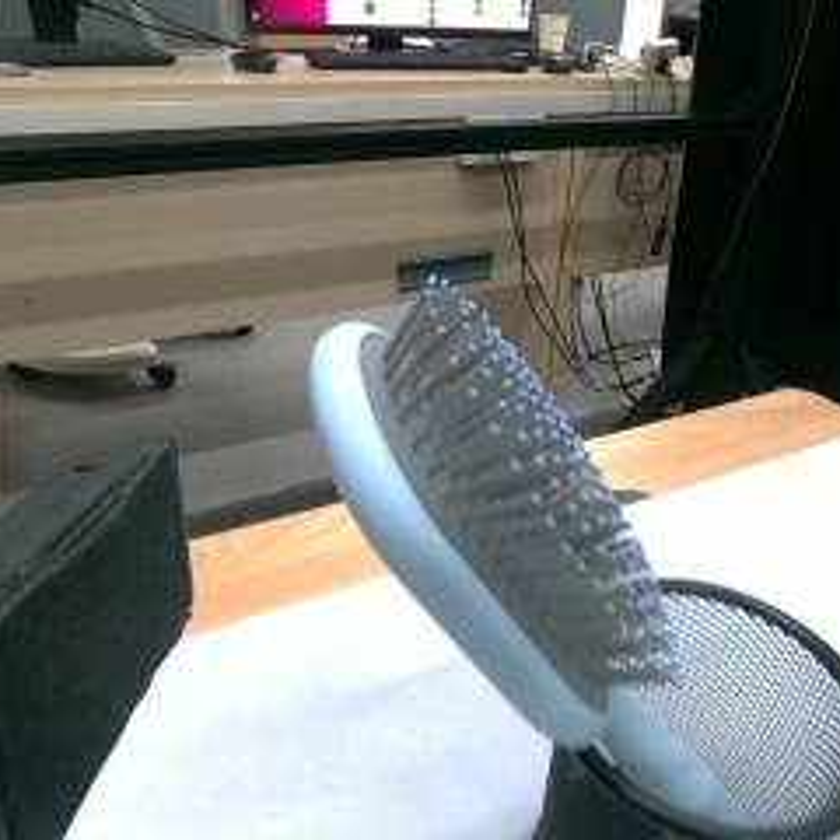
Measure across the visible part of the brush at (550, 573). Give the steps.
Physical size ~ 4.6 cm
Edges: (450, 636), (628, 525)
Apparent size = sqrt((628 - 450)**2 + (636 - 525)**2) = 210 px
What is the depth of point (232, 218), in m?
1.295
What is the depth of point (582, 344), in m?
1.818
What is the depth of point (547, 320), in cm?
169.3
